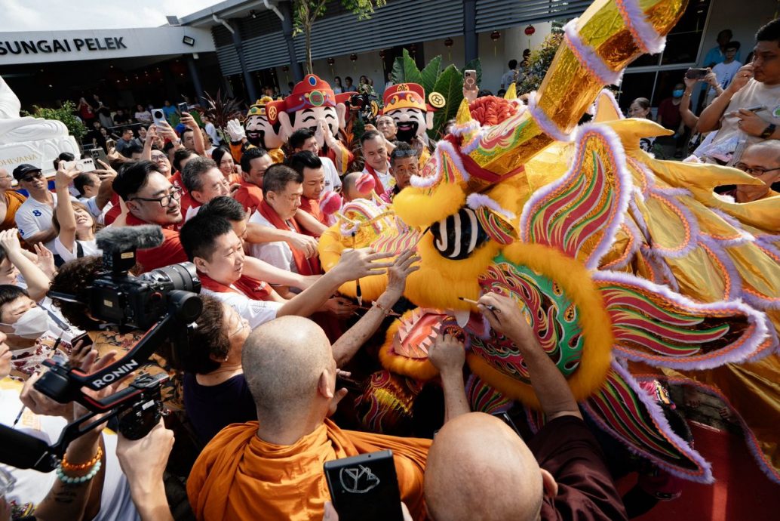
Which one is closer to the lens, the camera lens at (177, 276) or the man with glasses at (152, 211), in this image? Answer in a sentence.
Pretty sure it's the camera lens.
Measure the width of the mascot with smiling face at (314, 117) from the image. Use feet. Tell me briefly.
2.2ft
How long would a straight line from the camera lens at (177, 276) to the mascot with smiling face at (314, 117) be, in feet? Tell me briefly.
Approximately 8.7ft.
